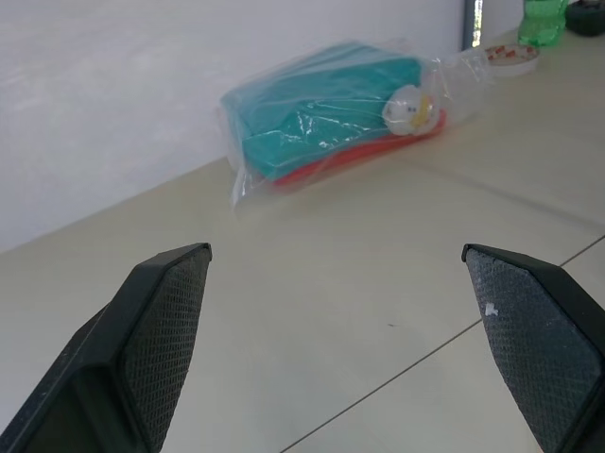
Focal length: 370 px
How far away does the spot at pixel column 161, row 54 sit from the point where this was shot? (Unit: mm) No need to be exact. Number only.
494

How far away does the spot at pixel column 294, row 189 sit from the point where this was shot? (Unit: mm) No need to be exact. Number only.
440

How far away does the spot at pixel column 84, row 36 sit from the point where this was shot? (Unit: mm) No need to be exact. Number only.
453

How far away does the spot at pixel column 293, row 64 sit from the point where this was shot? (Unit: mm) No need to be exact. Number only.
531

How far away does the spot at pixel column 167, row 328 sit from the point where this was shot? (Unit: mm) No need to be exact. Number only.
73

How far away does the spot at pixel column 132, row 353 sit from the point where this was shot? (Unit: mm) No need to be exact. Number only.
61

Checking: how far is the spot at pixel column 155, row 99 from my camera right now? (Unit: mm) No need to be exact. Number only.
520

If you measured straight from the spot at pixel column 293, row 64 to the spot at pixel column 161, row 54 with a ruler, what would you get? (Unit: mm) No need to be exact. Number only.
181

